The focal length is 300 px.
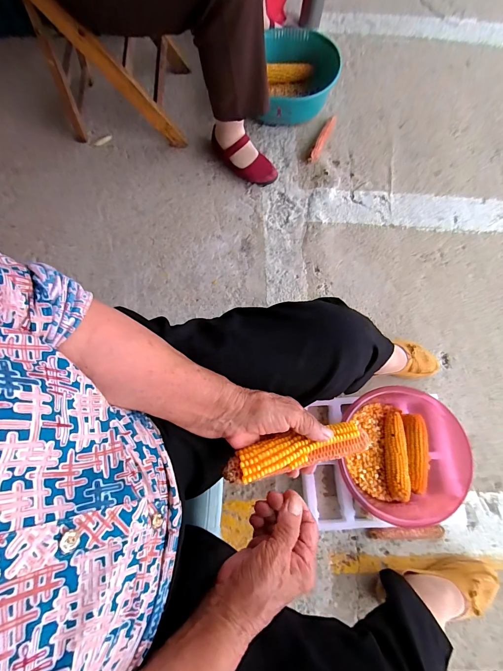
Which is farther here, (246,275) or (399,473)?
(246,275)

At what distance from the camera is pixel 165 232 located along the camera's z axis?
880 millimetres

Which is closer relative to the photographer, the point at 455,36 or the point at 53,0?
the point at 53,0

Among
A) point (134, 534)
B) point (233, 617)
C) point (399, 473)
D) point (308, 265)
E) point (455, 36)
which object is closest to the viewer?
point (134, 534)

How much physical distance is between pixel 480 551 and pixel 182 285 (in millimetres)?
930

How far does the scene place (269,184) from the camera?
3.008ft

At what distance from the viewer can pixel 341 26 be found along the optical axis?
46.42 inches

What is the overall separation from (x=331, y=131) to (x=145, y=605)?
1190 mm

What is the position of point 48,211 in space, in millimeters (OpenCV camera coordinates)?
(-622, -379, 919)

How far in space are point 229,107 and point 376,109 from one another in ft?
1.882

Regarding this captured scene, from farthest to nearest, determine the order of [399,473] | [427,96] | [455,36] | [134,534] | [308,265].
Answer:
[455,36]
[427,96]
[308,265]
[399,473]
[134,534]

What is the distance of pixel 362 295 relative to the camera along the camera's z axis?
2.684 feet

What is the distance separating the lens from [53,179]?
949 millimetres

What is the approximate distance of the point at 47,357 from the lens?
0.220 metres

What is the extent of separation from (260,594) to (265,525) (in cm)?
8.3

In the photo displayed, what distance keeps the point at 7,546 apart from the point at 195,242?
2.654 feet

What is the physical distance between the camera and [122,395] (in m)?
0.282

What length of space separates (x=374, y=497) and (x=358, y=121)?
1.127 meters

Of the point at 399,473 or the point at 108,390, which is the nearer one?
the point at 108,390

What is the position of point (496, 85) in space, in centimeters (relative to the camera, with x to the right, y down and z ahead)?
(89.6, -91.4, 109.8)

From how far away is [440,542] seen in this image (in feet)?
2.150

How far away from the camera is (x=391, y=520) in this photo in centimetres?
56.8

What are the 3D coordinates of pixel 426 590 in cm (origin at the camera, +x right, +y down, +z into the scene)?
(32.6, 47.3, 55.8)
